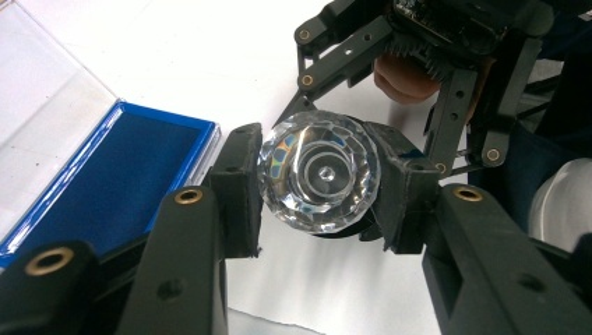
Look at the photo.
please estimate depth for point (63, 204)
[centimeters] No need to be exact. ~19 cm
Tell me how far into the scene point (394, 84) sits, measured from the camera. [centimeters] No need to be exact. ~19 cm
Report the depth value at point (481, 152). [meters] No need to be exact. ~0.13 m
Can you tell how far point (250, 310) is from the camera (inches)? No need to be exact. ~7 in
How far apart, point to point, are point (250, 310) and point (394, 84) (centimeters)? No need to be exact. ~16 cm
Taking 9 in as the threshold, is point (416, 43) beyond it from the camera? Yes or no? no
